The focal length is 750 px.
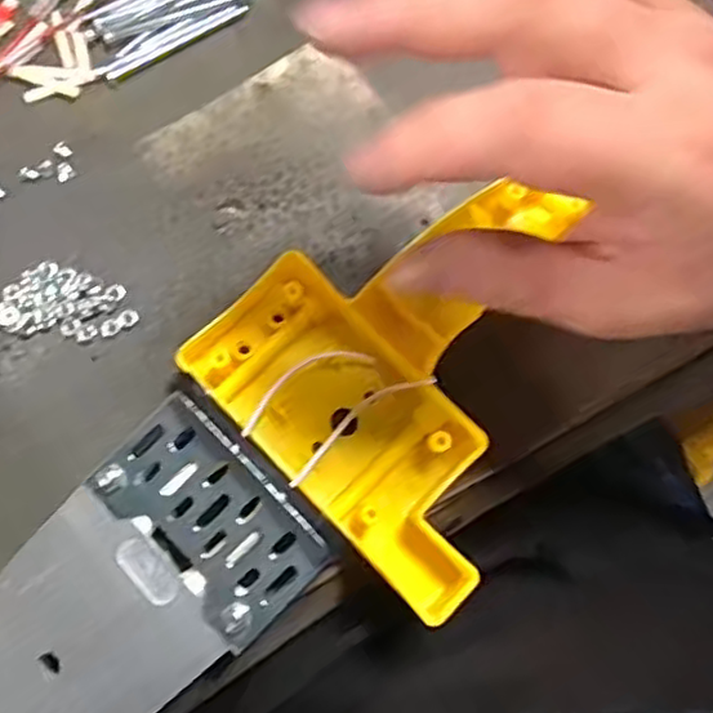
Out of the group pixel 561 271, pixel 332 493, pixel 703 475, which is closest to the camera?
pixel 561 271

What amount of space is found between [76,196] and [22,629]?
0.168 metres

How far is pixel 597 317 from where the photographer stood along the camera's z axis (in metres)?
0.203

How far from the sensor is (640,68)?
16.5cm

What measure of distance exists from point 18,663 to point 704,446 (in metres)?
1.020

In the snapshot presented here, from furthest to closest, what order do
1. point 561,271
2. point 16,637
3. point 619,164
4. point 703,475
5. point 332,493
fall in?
point 703,475, point 332,493, point 16,637, point 561,271, point 619,164

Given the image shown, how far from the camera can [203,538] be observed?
24.4 cm

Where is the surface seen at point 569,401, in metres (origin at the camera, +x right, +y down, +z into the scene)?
(0.080, 0.017, 0.296)

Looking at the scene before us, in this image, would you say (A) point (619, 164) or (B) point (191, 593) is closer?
(A) point (619, 164)

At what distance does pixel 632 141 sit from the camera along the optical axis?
0.158 meters

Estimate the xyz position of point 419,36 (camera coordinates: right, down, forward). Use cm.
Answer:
(1.4, -7.2, 16.7)

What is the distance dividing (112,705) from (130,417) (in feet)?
0.322

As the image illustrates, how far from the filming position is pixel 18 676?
23.4 cm

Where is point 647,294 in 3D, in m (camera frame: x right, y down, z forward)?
(0.073, -0.016, 0.197)

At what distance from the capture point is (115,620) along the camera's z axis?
240mm

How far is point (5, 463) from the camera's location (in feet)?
0.882

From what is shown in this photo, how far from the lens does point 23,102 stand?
308 mm

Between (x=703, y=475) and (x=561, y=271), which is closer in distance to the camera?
(x=561, y=271)

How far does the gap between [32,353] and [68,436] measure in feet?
0.118

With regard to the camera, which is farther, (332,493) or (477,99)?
(332,493)

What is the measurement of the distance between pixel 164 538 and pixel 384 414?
0.091 metres

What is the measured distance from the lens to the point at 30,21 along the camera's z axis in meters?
0.319

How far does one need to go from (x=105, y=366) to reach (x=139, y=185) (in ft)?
0.257
